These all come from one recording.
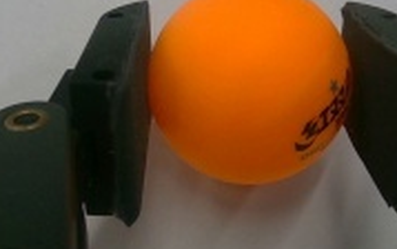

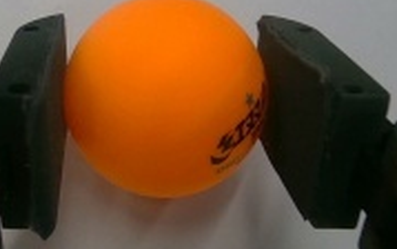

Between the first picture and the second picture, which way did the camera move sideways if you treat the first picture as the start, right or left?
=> right
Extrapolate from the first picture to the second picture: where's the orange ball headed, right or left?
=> left
